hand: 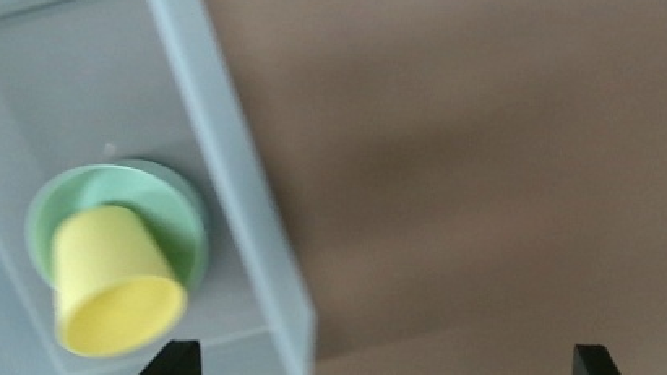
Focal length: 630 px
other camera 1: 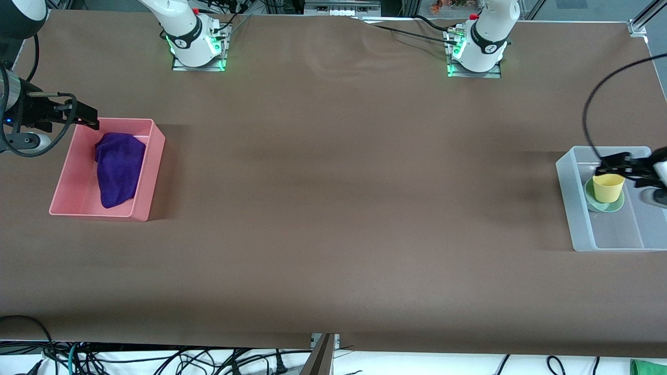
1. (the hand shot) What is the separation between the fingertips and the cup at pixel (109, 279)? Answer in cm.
About 30.1 cm from the cup at pixel (109, 279).
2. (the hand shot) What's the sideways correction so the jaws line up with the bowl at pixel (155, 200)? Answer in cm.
19.8 cm to the left, more or less.
